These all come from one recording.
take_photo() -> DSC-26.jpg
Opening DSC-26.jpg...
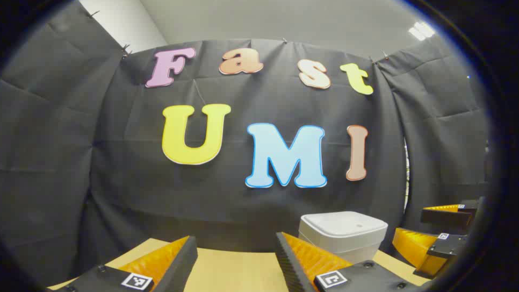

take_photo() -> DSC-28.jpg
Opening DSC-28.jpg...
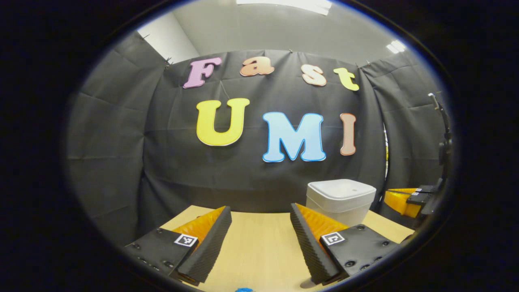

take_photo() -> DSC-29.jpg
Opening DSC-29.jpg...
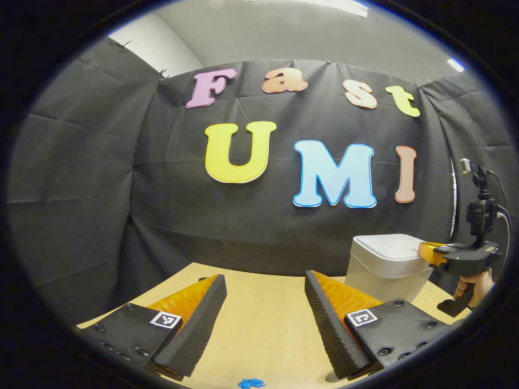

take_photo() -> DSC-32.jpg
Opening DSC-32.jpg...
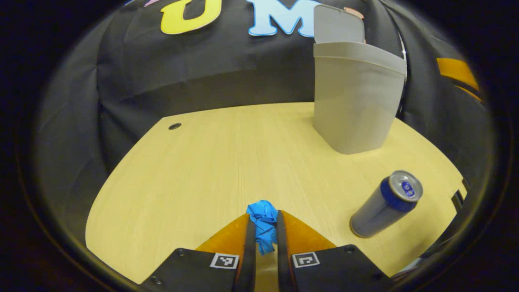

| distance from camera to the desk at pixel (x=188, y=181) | 30 centimetres |
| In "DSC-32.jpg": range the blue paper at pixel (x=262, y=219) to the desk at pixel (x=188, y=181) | 23 centimetres |
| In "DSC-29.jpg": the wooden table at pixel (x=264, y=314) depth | 44 centimetres |
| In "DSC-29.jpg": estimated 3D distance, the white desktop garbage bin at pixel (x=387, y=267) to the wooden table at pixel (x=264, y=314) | 41 centimetres |
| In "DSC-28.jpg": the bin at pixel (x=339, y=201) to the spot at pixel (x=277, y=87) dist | 82 centimetres |
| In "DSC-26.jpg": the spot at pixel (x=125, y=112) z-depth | 77 centimetres |
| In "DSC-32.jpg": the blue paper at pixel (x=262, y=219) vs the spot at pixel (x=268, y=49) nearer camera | the blue paper at pixel (x=262, y=219) |
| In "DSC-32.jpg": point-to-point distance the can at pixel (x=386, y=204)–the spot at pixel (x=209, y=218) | 26 centimetres |
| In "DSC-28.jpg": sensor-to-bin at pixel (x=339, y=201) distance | 28 centimetres |
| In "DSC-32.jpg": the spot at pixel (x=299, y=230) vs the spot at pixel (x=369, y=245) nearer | the spot at pixel (x=299, y=230) |
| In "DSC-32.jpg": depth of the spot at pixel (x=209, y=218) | 22 centimetres |
